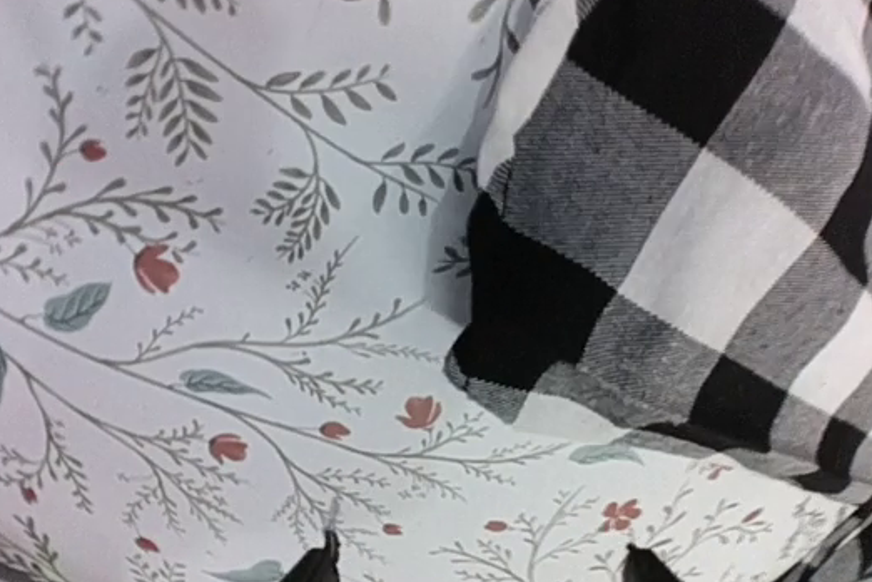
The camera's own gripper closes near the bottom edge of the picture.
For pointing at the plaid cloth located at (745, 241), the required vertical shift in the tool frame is up.
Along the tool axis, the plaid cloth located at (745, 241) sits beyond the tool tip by 2.2 inches.
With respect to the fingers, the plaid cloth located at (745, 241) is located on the right.
